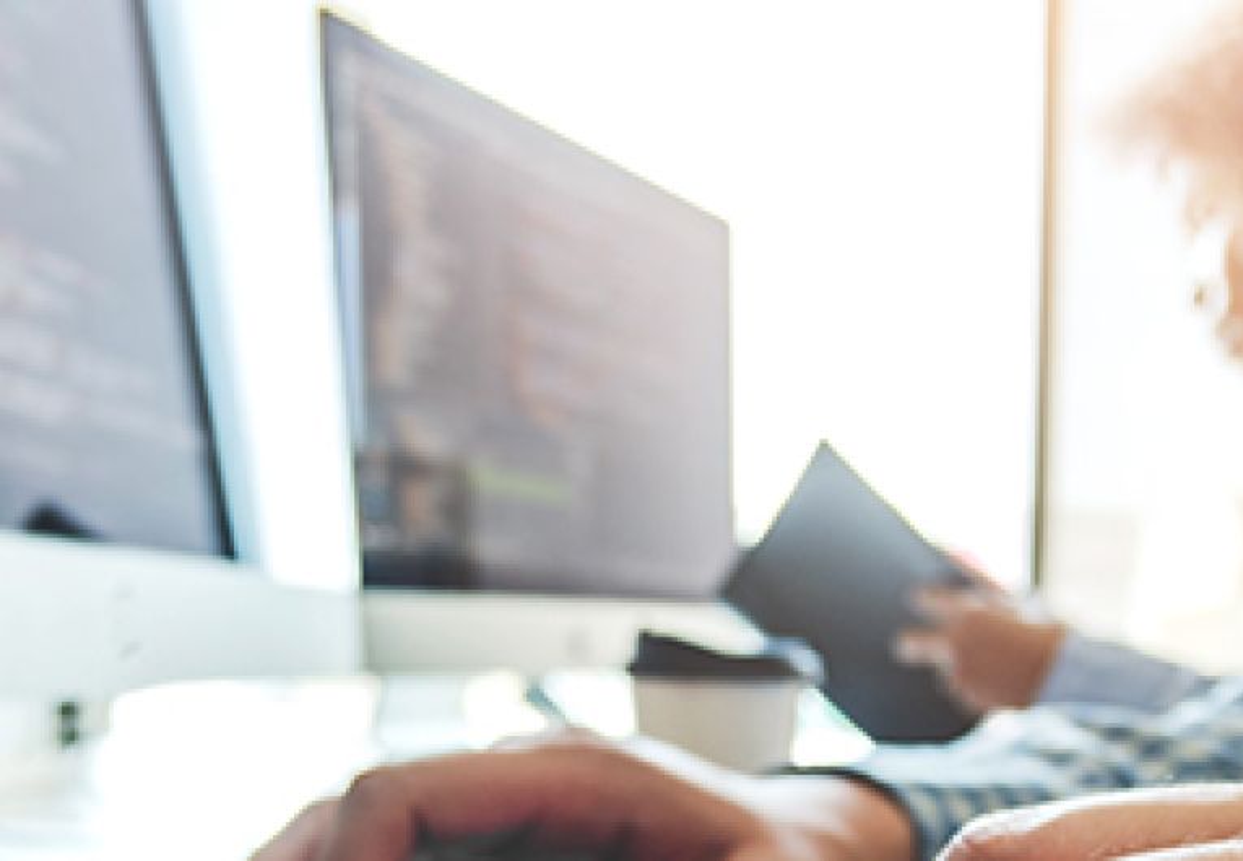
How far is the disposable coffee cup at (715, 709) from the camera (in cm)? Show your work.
Edges: (627, 669), (799, 701)
Physical span ≈ 9.5 cm
Span in the image = √((799 - 627)² + (701 - 669)²) = 175 px
Focal length ≈ 1210 px
Depth = focal length · physical span / span in the image = 1210 · 9.5 / 175 = 65.7 cm
